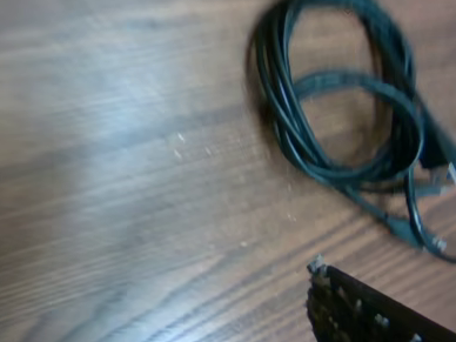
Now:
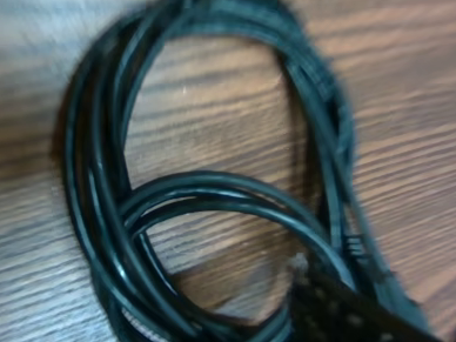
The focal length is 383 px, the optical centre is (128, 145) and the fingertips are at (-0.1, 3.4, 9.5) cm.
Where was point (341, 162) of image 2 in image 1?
[407, 76]
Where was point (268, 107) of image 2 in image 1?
[357, 48]
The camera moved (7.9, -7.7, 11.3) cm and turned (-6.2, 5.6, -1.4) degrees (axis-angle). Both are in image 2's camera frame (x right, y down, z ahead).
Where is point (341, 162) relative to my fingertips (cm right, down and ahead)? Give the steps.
Match in image 1: (407, 76)
Lens distortion: small
Corrected for the turn = (407, 76) rotated by (6.2, -5.6, 1.4) degrees = (361, 44)
Parallax in y = 44 − 162 = -118 px
Pixels from centre = 44 − 145 = -101 px
Depth = (focal length × move down − pixels from centre × move ahead) ÷ parallax = (383 × (-7.7) − (-101) × 11.3) ÷ (-118) = (-2949.1 − (-1141.3)) ÷ (-118) = -1807.8 ÷ (-118) = 15.3 cm
Right of the camera = (x − centre x) × depth ÷ focal length = (341 − 128) × 15.3 ÷ 383 = 8.5 cm
Down from the camera = (y − centre y) × depth ÷ focal length = (162 − 145) × 15.3 ÷ 383 = 0.7 cm
Offset = (right, down, depth) − fingertips = (8.5, 0.7, 15.3) − (-0.1, 3.4, 9.5) = (8.6, -2.7, 5.8) cm
If I closed now, would that point be between the fingertips? no
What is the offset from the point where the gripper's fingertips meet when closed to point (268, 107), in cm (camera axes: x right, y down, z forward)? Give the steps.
Match in image 1: (357, 48)
Lens distortion: small
Corrected for the turn = (357, 48) rotated by (6.2, -5.6, 1.4) degrees = (318, 14)
Parallax in y = 14 − 107 = -93 px
Pixels from centre = 14 − 145 = -131 px
Depth = (focal length × move down − pixels from centre × move ahead) ÷ parallax = (383 × (-7.7) − (-131) × 11.3) ÷ (-93) = (-2949.1 − (-1480.3)) ÷ (-93) = -1468.8 ÷ (-93) = 15.8 cm
Right of the camera = (x − centre x) × depth ÷ focal length = (268 − 128) × 15.8 ÷ 383 = 5.8 cm
Down from the camera = (y − centre y) × depth ÷ focal length = (107 − 145) × 15.8 ÷ 383 = -1.6 cm
Offset = (right, down, depth) − fingertips = (5.8, -1.6, 15.8) − (-0.1, 3.4, 9.5) = (5.9, -5.0, 6.3) cm
If I closed now, would that point be between the fingertips? no
